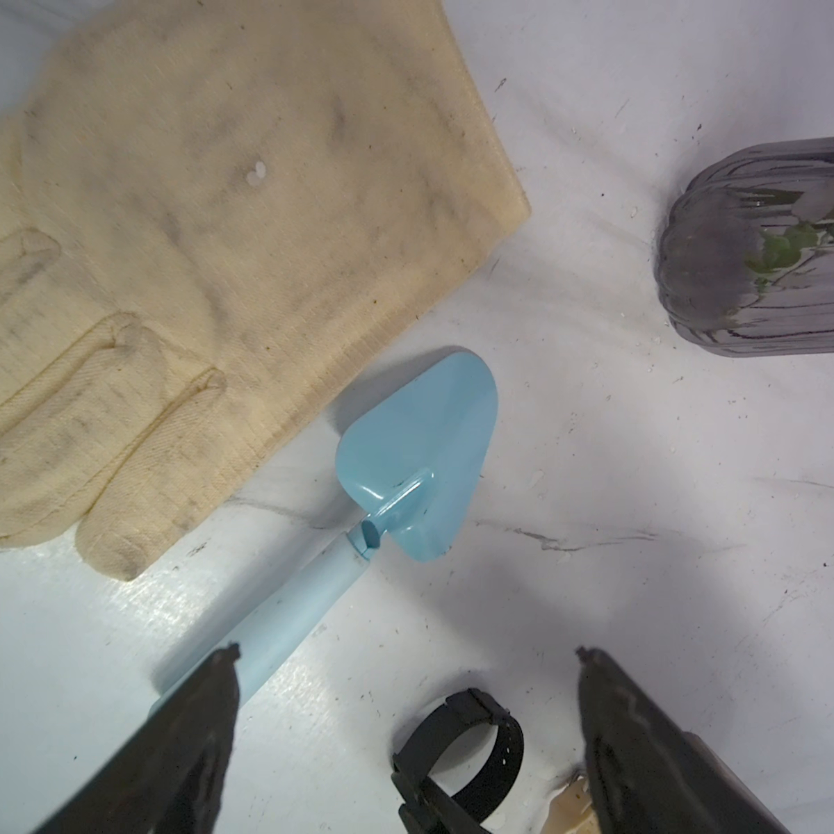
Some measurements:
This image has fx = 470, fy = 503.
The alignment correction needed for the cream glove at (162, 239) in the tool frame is 9 centimetres left and 7 centimetres up.
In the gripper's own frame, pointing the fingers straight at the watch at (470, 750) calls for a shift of 3 centimetres right and 20 centimetres down.
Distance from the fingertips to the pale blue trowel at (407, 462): 10 centimetres.
